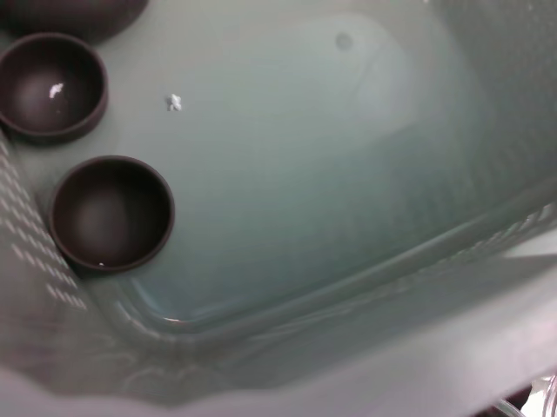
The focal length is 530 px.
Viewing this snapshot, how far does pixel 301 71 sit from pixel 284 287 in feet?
0.374

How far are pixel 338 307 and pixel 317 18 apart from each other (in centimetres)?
15.5

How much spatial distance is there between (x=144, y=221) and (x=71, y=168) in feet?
0.125

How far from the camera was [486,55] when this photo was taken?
0.996 ft

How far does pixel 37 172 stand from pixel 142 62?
0.073 meters

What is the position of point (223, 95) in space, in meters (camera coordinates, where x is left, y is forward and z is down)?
(0.025, 0.266, -0.059)

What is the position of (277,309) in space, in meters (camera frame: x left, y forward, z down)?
(-0.002, 0.242, 0.045)

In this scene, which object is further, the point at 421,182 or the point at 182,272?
the point at 421,182

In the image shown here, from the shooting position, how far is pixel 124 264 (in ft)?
0.721

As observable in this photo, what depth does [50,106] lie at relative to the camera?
24.7 centimetres

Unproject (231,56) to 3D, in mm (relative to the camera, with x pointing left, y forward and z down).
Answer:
(21, 272, -80)

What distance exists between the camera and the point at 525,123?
29.6 cm

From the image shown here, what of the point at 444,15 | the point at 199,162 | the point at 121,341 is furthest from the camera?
the point at 444,15

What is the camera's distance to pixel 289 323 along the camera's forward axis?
0.775ft

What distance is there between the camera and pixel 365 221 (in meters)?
0.263

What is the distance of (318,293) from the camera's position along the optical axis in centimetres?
24.7

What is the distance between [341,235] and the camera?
0.847 feet

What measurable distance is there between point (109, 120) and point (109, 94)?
13 millimetres

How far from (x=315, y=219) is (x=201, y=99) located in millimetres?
82

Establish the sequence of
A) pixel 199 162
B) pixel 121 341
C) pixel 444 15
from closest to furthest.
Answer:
pixel 121 341
pixel 199 162
pixel 444 15

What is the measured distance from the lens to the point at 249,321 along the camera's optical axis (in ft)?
0.781

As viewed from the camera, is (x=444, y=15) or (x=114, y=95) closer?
(x=114, y=95)

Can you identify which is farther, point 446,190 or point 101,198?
point 446,190
